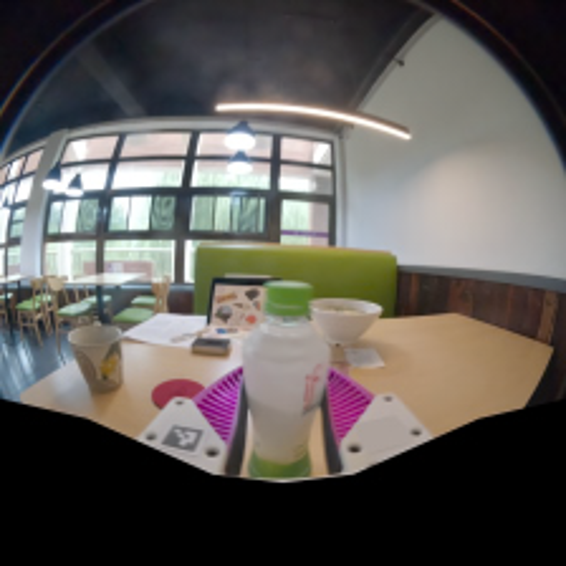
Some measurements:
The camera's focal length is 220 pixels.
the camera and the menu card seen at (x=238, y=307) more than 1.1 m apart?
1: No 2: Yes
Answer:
1
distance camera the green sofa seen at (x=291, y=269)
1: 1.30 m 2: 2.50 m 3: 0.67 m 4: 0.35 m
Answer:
1
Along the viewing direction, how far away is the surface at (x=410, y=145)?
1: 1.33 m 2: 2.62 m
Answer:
1
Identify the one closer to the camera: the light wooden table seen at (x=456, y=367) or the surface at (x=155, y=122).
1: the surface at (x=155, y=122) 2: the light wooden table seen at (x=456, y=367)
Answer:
2
